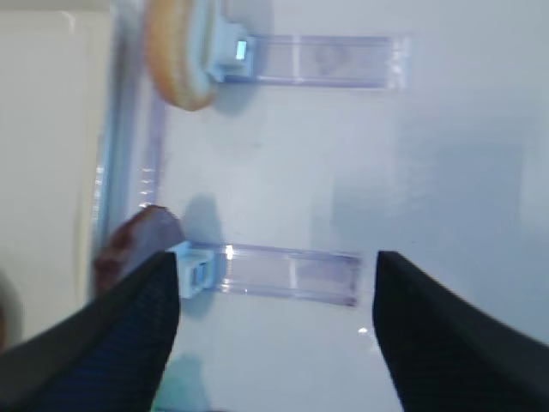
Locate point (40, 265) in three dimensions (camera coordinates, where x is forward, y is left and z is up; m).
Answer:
(0.321, 0.179, -0.055)

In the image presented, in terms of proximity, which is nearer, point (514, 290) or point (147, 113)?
point (514, 290)

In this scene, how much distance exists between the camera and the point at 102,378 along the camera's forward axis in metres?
0.07

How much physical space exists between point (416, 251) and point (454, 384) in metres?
0.22

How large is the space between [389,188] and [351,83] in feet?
0.24

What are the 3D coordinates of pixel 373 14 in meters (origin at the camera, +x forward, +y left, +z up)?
(0.277, -0.063, 0.117)

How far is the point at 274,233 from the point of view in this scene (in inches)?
11.61

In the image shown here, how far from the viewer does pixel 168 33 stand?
0.706 ft

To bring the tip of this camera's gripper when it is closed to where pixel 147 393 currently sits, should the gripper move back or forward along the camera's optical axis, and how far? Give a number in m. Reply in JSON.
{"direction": "back", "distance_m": 0.025}

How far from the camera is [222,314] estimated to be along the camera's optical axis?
30.5 cm

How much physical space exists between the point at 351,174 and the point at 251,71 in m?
0.10

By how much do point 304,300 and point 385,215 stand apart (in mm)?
82

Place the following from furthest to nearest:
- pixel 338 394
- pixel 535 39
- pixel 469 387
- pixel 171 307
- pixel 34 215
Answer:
pixel 34 215, pixel 338 394, pixel 535 39, pixel 171 307, pixel 469 387

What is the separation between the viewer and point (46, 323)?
0.32 metres

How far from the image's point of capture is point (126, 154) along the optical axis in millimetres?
307

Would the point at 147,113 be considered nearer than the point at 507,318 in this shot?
No

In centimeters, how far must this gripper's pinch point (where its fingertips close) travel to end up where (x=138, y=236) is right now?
12.8

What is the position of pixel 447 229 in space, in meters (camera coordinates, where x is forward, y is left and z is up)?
(0.277, -0.112, -0.024)

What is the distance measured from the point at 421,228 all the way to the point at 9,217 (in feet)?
1.00

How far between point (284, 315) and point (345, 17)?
8.19 inches

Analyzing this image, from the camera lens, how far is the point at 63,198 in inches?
12.48

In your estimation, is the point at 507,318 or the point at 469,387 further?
the point at 507,318

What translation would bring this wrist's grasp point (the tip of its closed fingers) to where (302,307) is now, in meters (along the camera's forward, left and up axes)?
(0.173, -0.018, -0.056)

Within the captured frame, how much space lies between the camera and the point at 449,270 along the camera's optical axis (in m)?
0.28

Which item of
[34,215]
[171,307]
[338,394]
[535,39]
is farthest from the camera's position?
[34,215]

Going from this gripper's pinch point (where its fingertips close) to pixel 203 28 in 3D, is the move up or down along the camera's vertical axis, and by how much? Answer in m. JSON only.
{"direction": "up", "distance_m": 0.113}

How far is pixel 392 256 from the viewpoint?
113 mm
